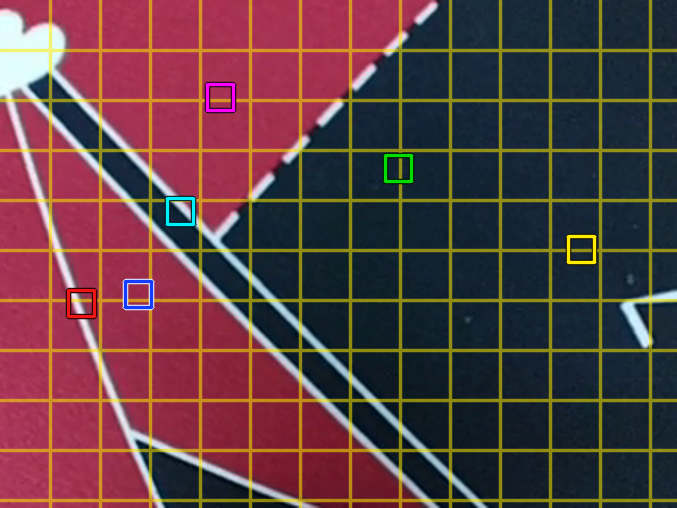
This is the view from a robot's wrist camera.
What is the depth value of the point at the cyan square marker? 9.8 cm.
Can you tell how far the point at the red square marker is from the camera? 9.6 cm.
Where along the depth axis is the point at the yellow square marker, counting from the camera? 10.2 cm.
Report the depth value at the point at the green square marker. 10.1 cm.
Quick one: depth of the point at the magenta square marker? 10.0 cm.
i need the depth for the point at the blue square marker 9.7 cm.
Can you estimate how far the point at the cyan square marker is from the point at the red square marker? 2.0 cm.
